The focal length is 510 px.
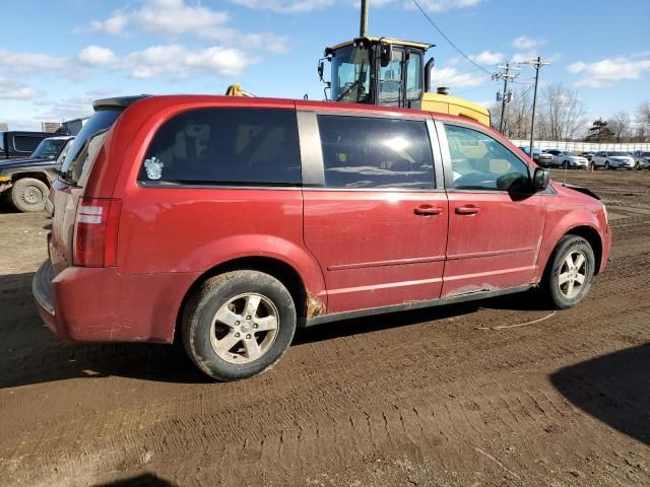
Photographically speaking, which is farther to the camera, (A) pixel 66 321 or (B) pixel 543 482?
(A) pixel 66 321

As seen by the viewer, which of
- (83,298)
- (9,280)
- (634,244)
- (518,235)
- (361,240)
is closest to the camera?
(83,298)

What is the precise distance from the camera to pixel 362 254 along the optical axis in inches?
151

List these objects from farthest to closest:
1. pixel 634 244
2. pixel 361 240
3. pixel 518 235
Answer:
pixel 634 244, pixel 518 235, pixel 361 240

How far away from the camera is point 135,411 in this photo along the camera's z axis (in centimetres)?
318

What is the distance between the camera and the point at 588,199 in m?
5.18

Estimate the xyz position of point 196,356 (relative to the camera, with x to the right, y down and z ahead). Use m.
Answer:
(-0.85, 0.75, 3.38)

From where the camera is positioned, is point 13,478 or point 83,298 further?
point 83,298

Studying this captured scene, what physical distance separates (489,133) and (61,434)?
4.03 meters

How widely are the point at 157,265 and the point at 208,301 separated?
400 millimetres

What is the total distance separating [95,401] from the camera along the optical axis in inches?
130

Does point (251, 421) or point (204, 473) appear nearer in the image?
point (204, 473)

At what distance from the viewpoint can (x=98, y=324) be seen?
3141 millimetres

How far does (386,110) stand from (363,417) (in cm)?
236

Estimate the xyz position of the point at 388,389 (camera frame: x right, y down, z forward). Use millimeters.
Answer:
(433, 995, 3477)

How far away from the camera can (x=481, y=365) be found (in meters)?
3.84

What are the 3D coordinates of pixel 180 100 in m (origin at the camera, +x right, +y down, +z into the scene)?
(-0.95, -0.94, 3.35)

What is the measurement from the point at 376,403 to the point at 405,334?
1.25 meters

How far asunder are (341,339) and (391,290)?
0.67 m

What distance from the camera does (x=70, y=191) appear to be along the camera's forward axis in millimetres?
3344

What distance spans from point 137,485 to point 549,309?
416 centimetres

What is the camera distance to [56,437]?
2.89m

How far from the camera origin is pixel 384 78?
10000mm
